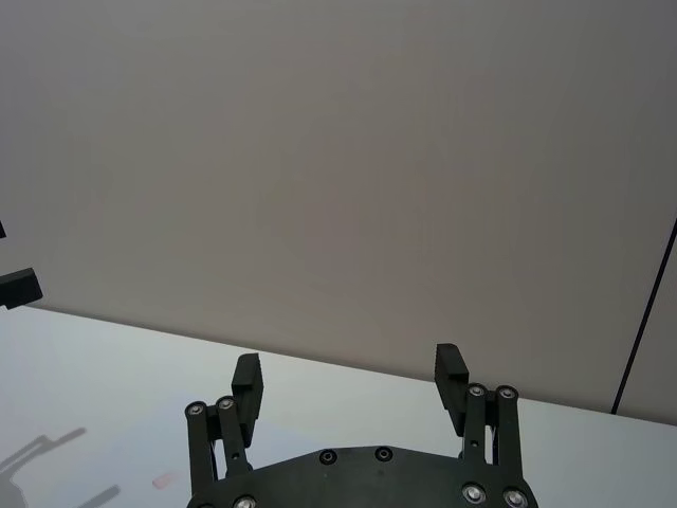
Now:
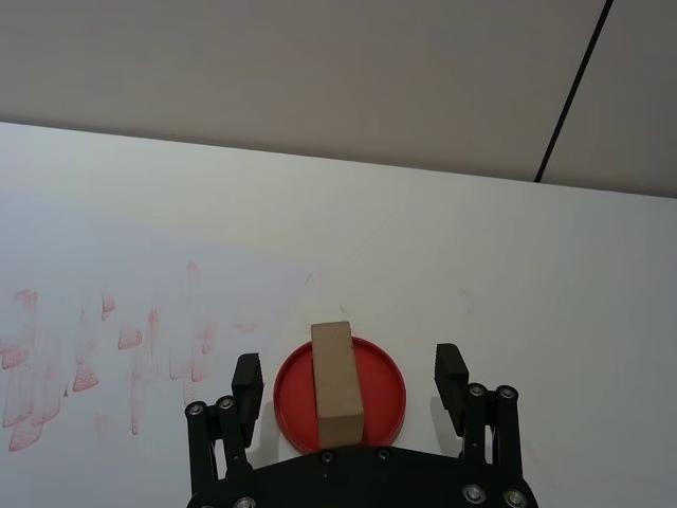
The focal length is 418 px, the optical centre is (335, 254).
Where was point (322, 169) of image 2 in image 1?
[432, 402]
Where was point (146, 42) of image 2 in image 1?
[302, 298]
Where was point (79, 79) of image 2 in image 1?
[242, 316]
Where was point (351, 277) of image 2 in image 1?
out of view
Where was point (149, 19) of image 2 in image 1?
[308, 285]
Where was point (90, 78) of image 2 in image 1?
[251, 316]
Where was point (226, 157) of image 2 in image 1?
[353, 385]
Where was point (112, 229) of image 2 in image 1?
[277, 451]
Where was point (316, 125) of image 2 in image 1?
[425, 363]
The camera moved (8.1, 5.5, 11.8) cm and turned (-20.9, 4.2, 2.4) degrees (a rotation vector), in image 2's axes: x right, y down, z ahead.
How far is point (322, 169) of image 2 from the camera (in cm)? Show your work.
In image 1: (432, 402)
Lens distortion: small
Corrected for the turn = (432, 402) rotated by (20.9, -4.2, -2.4) degrees = (398, 240)
Parallax in x = 398 − 322 = 76 px
Pixels from centre = 398 − 335 = 63 px
Depth = (focal length × move right − pixels from centre × move ahead) / parallax = (418 × 8.1 − 63 × 11.8) / 76 = (3385.8 − 743.4) / 76 = 2642.4 / 76 = 34.8 cm
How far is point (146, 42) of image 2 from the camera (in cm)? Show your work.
In image 1: (302, 298)
Lens distortion: small
Corrected for the turn = (302, 298) rotated by (20.9, -4.2, -2.4) degrees = (268, 145)
Parallax in x = 268 − 146 = 122 px
Pixels from centre = 268 − 335 = -67 px
Depth = (focal length × move right − pixels from centre × move ahead) / parallax = (418 × 8.1 − (-67) × 11.8) / 122 = (3385.8 − (-790.6)) / 122 = 4176.4 / 122 = 34.2 cm
